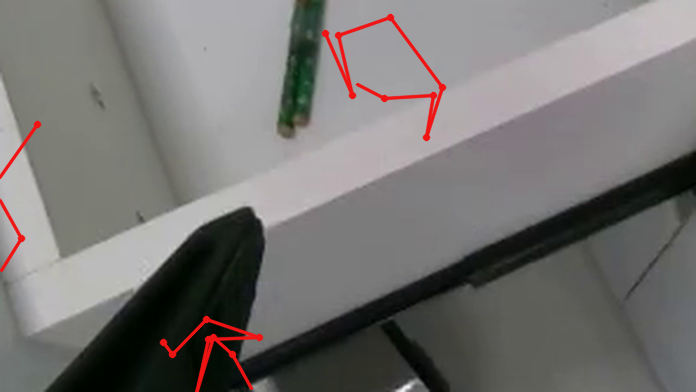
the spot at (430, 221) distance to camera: 0.29 meters
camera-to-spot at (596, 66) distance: 0.23 meters
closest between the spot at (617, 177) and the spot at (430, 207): The spot at (430, 207)
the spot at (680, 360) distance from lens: 0.50 meters
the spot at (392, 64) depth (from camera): 0.39 meters
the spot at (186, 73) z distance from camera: 0.42 meters
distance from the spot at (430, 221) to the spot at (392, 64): 0.13 meters
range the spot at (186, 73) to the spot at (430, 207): 0.19 meters
